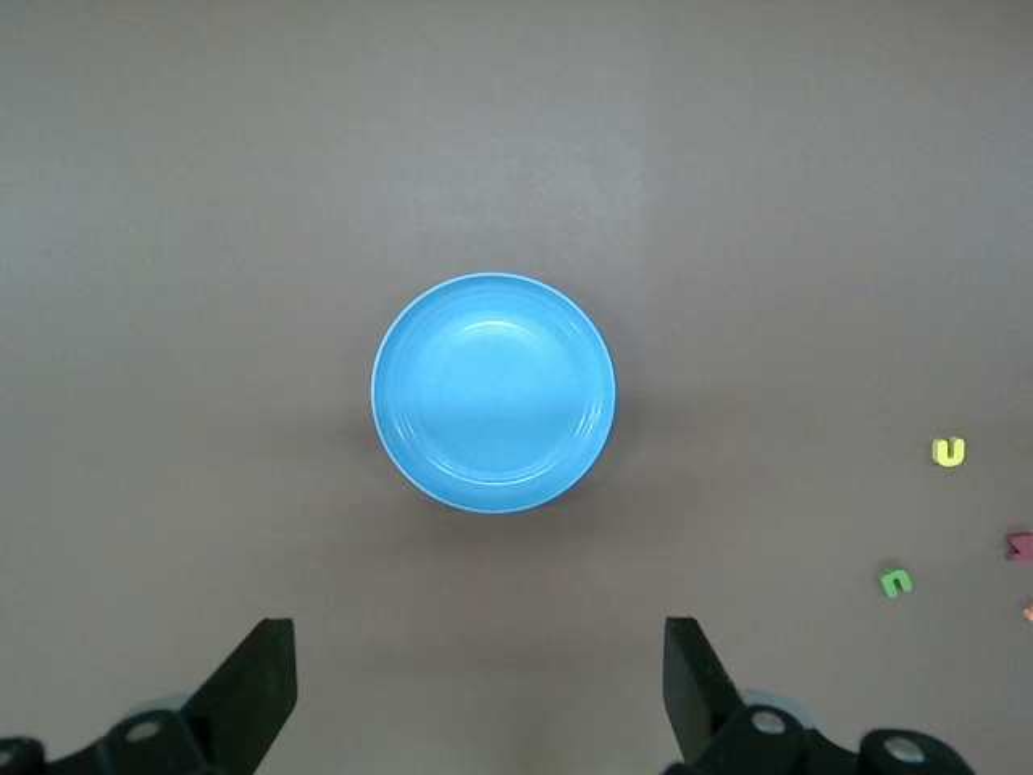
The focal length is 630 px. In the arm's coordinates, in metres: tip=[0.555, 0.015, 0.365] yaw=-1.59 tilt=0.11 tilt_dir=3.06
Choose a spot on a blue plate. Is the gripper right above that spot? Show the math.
Blue plate: at (493, 388)
Going straight down, the gripper lands at: (512, 383)
Error right in the picture: about -0.016 m
Error up in the picture: about -0.003 m
Picture right, in the arm's axes = (cos(yaw), sin(yaw)) = (cos(-1.59), sin(-1.59)) = (-0.019, -1.000)
Picture up, in the arm's axes = (-sin(yaw), cos(yaw)) = (1.000, -0.019)
Move = error right * picture right + error up * picture up = -0.016 * (-0.019, -1.000) + (-0.003) * (1.000, -0.019) = (-0.003, 0.016) m
Goal = tip + move = (0.555, 0.015) + (-0.003, 0.016) = (0.552, 0.031) m
Length of the move = sqrt((-0.003)^2 + 0.016^2) = 0.016 m
Lined up (within 0.02 m)? 0.016 < 0.02, so yes
